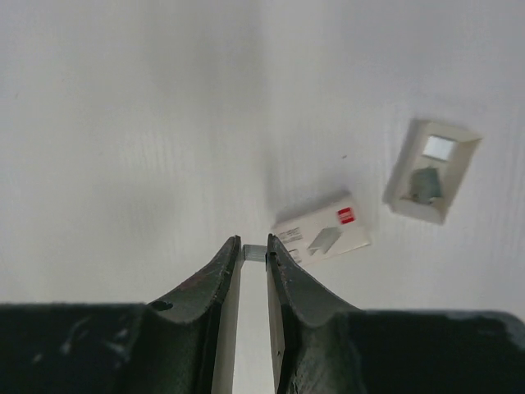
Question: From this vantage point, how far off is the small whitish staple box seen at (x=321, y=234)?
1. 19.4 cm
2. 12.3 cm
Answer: 1

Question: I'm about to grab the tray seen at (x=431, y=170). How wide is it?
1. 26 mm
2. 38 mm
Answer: 2

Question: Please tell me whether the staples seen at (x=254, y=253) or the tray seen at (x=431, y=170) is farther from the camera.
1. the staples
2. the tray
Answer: 2

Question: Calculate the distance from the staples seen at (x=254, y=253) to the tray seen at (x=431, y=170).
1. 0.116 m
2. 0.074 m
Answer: 1

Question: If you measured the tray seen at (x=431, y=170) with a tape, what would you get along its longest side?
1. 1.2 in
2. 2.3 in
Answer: 2

